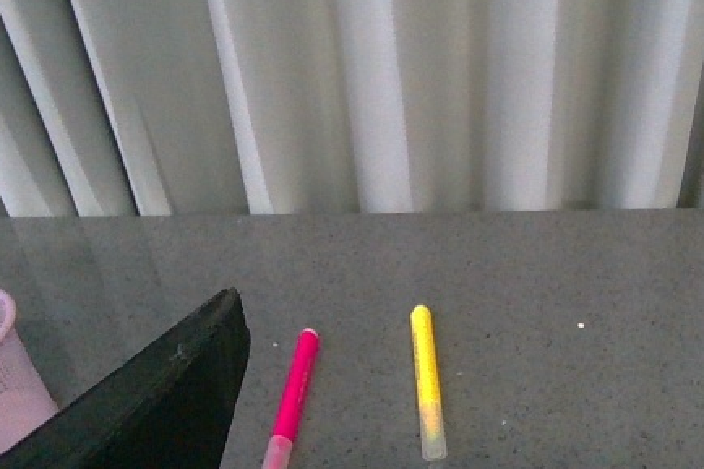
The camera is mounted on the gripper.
Exercise: find the lateral displacement from the fingertips to the pink pen at (291, 409). (in cm)
Answer:
Left 11.3 centimeters.
What's the depth to the pink pen at (291, 409)? (in cm)
Answer:
42.8 centimeters.
